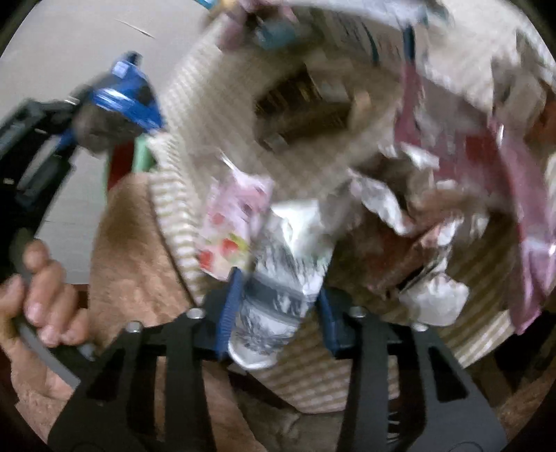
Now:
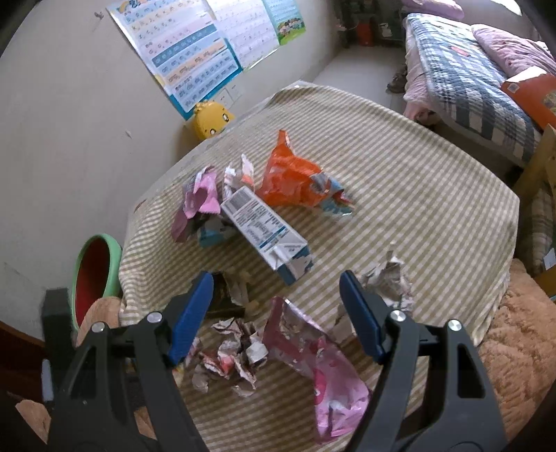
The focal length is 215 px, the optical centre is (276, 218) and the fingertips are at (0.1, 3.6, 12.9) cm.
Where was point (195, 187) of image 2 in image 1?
out of view
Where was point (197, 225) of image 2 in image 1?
[253, 24]
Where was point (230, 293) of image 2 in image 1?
[320, 91]
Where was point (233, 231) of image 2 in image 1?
[306, 27]
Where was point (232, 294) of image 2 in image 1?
[323, 93]
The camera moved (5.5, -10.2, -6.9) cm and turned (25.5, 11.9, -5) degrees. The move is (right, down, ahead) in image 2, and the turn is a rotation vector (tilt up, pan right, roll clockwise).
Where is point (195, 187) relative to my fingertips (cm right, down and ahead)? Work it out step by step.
Same point in image 1: out of view, so can't triangulate
Depth by eye ≈ 23.6 cm
Right of the camera ≈ -9.5 cm
Down from the camera ≈ -3.6 cm
Offset = (right, down, depth) - fingertips = (-9.5, -3.6, 23.6) - (0.1, 3.6, 12.9) = (-9.6, -7.2, 10.7) cm
If I closed now, would that point be between the fingertips? no
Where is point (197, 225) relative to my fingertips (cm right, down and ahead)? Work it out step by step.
Same point in image 1: (253, 24)
Lens distortion: too large to triangulate
Depth by eye ≈ 24.2 cm
Right of the camera ≈ -9.4 cm
Down from the camera ≈ 0.8 cm
Offset = (right, down, depth) - fingertips = (-9.4, 0.8, 24.2) - (0.1, 3.6, 12.9) = (-9.5, -2.8, 11.3) cm
If I closed now, would that point be between the fingertips? no
